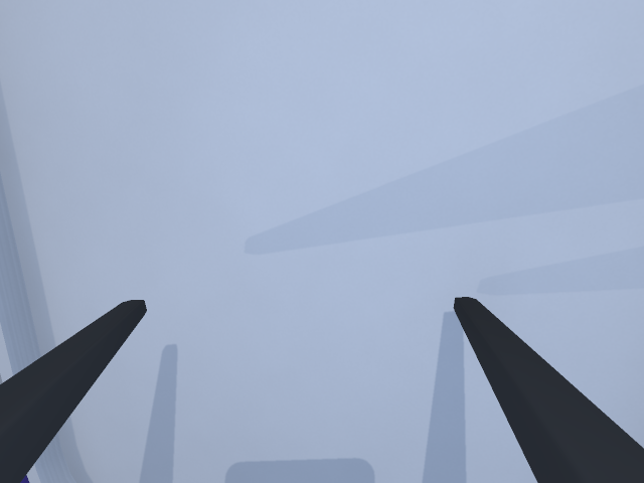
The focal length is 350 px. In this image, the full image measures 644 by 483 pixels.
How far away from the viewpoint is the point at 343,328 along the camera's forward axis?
10.9 cm

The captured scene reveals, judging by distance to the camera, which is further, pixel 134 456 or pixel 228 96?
pixel 134 456

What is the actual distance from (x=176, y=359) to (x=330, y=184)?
84 millimetres

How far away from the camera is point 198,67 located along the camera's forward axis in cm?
10.2

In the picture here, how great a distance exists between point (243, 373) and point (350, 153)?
82mm

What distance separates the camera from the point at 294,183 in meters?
0.103

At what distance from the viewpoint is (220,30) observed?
9.8 centimetres

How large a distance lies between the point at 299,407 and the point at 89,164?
107 mm

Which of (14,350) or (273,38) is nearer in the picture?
(273,38)

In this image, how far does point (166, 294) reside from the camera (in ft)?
0.400

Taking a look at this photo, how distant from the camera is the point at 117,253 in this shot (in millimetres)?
123

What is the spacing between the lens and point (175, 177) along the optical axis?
11.1 centimetres

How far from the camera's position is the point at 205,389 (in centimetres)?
12.7

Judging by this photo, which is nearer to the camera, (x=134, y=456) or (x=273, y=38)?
(x=273, y=38)

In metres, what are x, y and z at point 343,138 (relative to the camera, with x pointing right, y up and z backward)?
(0.006, 0.028, -0.097)

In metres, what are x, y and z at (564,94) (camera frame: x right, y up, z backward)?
(0.057, 0.035, -0.082)

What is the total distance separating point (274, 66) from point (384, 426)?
11.4 centimetres
